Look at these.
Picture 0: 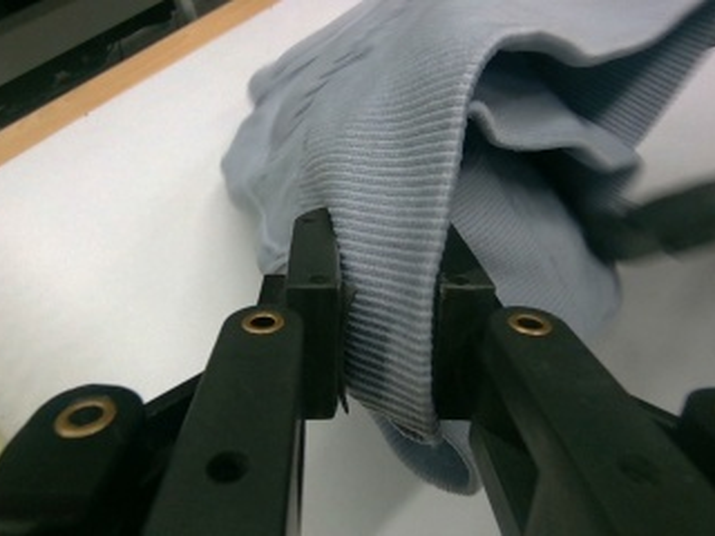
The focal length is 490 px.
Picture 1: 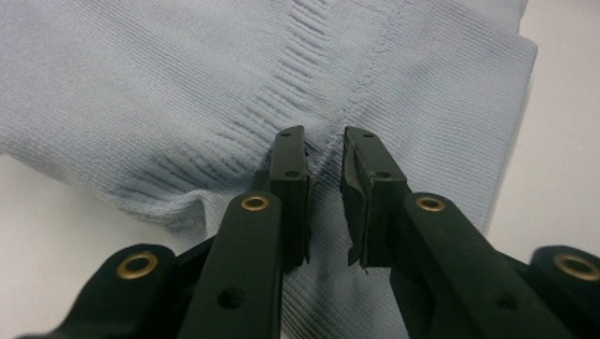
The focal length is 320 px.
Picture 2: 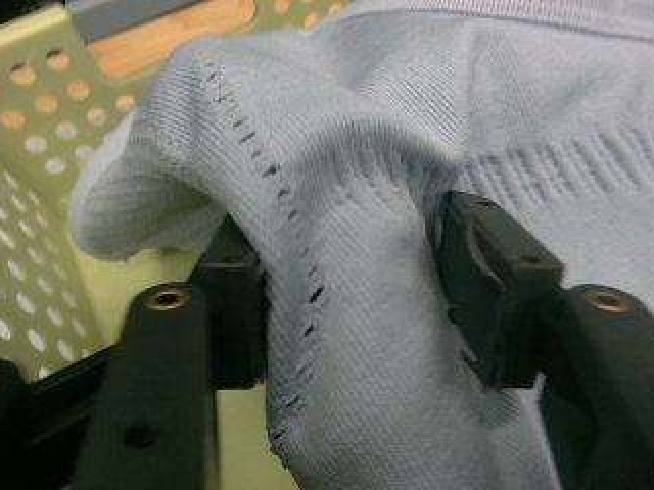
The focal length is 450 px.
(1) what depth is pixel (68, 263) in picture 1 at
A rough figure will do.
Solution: About 10 centimetres
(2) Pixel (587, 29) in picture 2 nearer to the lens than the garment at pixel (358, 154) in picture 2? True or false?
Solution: False
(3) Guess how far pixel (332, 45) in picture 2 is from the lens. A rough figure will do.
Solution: About 12 centimetres
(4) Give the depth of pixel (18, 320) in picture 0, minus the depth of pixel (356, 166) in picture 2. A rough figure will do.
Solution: 16 centimetres
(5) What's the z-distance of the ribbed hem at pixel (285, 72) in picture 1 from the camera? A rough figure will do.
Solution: About 13 centimetres
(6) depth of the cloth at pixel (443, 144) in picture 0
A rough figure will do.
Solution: About 9 centimetres
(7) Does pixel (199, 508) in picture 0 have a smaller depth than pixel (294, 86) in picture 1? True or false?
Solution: True
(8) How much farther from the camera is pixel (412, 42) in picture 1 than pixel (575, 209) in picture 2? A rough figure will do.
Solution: 4 centimetres
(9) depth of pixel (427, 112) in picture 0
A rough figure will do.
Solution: About 10 centimetres
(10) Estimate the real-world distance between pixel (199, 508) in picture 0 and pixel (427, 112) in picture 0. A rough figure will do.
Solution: About 8 centimetres
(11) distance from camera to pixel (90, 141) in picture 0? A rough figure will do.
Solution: About 35 centimetres
